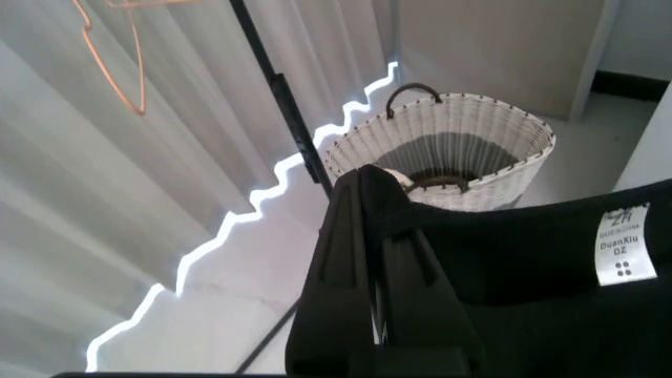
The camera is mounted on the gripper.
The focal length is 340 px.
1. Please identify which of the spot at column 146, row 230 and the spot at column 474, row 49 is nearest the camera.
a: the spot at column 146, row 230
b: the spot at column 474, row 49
a
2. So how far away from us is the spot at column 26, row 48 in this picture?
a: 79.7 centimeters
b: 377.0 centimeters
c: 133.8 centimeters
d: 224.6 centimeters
a
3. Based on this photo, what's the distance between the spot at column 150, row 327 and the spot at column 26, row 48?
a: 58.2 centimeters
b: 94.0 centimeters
b
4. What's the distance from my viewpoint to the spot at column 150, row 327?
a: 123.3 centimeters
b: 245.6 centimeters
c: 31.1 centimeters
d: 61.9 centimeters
a
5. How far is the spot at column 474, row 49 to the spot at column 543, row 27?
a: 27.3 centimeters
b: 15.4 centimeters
a
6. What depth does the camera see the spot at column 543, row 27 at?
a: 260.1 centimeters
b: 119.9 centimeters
b
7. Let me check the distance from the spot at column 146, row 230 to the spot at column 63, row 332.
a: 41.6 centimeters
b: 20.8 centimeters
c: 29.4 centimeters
a
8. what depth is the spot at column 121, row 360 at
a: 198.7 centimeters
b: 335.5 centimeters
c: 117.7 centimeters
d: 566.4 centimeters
c
